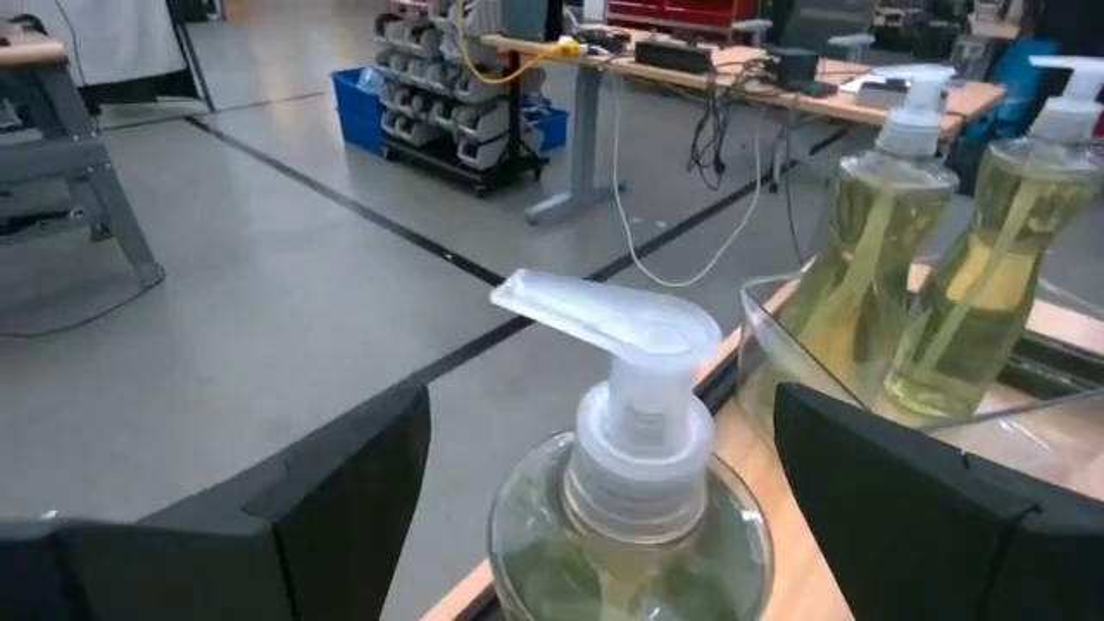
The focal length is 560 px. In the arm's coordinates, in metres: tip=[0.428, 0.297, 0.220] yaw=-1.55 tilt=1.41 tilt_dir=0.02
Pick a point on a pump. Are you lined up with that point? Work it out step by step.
Pump: pixel (602, 328)
Where the gripper would land if lowered vertically: (608, 412)
Error right in the picture: about -0.003 m
Error up in the picture: about -0.003 m
Picture right, in the arm's axes = (cos(yaw), sin(yaw)) = (cos(-1.55), sin(-1.55)) = (0.021, -1.000)
Picture up, in the arm's axes = (-sin(yaw), cos(yaw)) = (1.000, 0.021)
Move = error right * picture right + error up * picture up = -0.003 * (0.021, -1.000) + (-0.003) * (1.000, 0.021) = (-0.003, 0.003) m
Target = tip + move = (0.428, 0.297) + (-0.003, 0.003) = (0.425, 0.300) m
Length of the move = sqrt((-0.003)^2 + 0.003^2) = 0.004 m
Lined up (within 0.02 m)? 0.004 < 0.02, so yes
